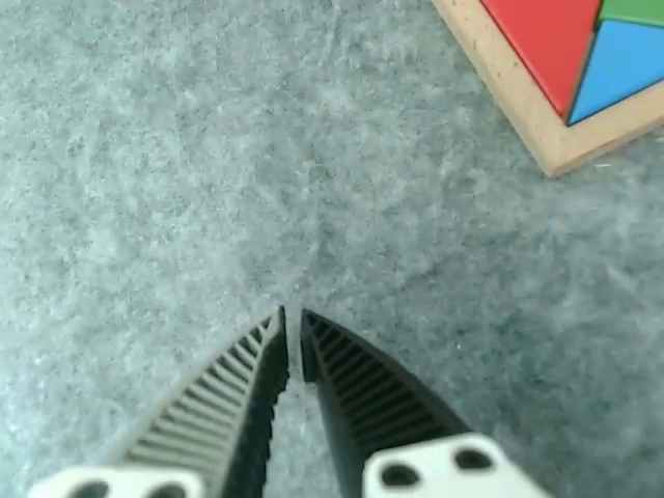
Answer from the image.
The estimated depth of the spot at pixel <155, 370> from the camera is 0.155 metres.
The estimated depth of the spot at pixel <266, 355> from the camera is 0.104 metres.
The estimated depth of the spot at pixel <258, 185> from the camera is 0.157 metres.
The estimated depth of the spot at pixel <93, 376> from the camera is 0.158 metres.
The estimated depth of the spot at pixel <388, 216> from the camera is 0.150 metres.
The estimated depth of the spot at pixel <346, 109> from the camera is 0.157 metres.
